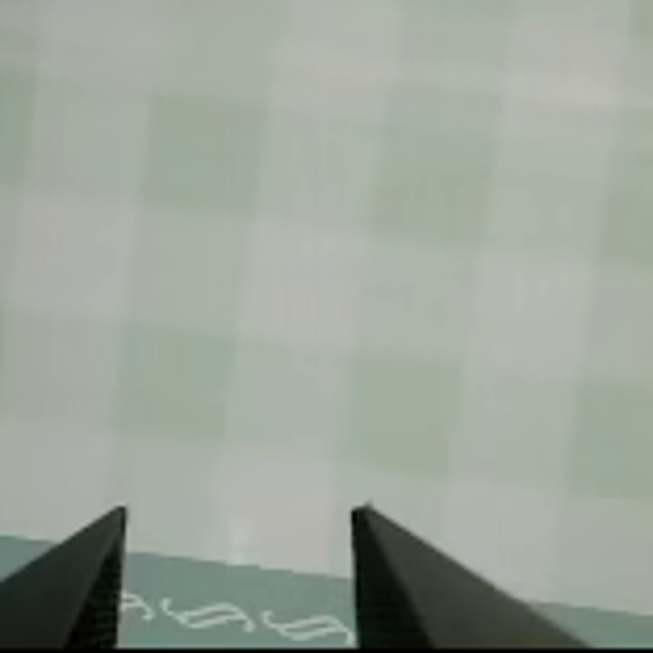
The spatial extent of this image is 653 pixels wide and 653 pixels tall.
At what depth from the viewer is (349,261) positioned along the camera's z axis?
0.333 meters

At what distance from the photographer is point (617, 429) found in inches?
13.52

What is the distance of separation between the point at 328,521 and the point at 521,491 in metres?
0.067

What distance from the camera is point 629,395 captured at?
1.129 feet

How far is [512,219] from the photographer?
13.40 inches

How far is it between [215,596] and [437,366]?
0.110 meters

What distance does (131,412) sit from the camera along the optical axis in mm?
323

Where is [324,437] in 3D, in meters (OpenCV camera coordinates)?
(-0.001, 0.038, 0.331)

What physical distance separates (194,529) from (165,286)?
8.4 centimetres

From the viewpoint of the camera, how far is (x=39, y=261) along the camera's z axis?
1.051ft

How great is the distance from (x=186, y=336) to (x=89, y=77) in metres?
0.094

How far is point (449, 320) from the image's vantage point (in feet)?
1.106

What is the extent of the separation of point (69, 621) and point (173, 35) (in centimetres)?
23.3

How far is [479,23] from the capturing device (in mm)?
340

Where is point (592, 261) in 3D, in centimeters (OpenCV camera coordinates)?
(9.1, -2.2, 34.3)

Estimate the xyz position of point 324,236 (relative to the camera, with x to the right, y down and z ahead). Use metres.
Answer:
(-0.001, -0.031, 0.332)

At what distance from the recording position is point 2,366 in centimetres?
31.8

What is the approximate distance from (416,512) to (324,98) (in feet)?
0.479
